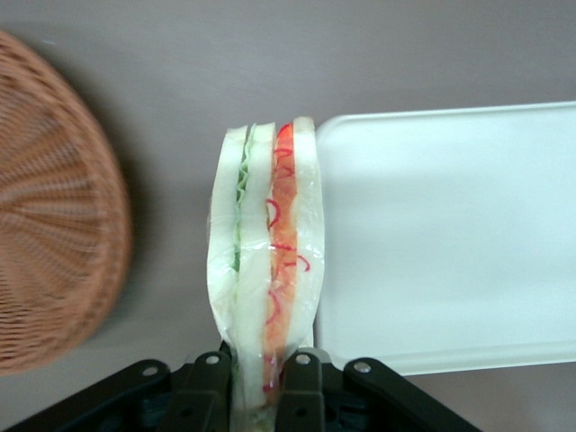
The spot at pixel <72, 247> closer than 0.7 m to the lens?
yes

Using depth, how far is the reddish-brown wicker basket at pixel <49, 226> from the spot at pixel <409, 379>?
The Euclidean distance from the reddish-brown wicker basket at pixel <49, 226> to the spot at pixel <409, 379> measures 0.387 m.

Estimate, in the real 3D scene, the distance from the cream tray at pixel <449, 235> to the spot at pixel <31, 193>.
In the real scene, the cream tray at pixel <449, 235> and the spot at pixel <31, 193> are separated by 0.379 m, point to point.

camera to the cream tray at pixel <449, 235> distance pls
From where the picture was taken, the cream tray at pixel <449, 235> is about 0.336 m away.

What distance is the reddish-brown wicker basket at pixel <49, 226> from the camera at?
The distance from the camera to the reddish-brown wicker basket at pixel <49, 226> is 0.305 m.

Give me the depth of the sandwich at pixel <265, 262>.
The distance between the lens and the sandwich at pixel <265, 262> is 0.132 m.

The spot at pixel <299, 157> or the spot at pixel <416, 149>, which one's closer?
Of the two, the spot at pixel <416, 149> and the spot at pixel <299, 157>, the one nearest the camera is the spot at pixel <299, 157>.

